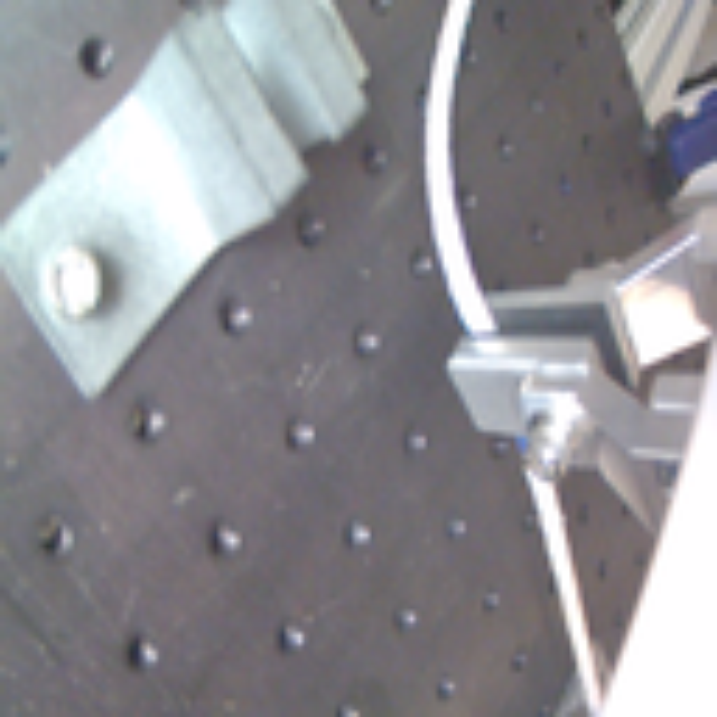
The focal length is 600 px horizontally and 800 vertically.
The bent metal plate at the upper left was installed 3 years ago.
Prompt: Give an estimate of the distance between pixel (92, 383) and the bracket at (170, 170). Use millimetres.
Response: Best guess: 32 millimeters.

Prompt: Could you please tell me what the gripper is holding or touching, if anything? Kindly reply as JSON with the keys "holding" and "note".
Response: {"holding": null, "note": "No object is clearly seen being held by a gripper; it is unclear whether the metal clamp-like part on the right belongs to one."}

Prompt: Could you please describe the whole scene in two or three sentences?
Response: The photo looks at a dark surface covered with a regular grid of small round holes or studs. A bent metal plate held by a screw lies at the upper left, while a silvery metal clamp-like part with a white, tube-like strand running through it is on the right. A plain white shape fills the lower right corner, and a dark blue object is partly visible at the upper right.

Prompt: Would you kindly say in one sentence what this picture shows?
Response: It shows a close-up, slightly blurry view of metal hardware and a white strand over a dark surface dotted with evenly spaced round holes or studs.

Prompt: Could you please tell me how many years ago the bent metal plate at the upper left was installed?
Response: It was installed 3 years ago.

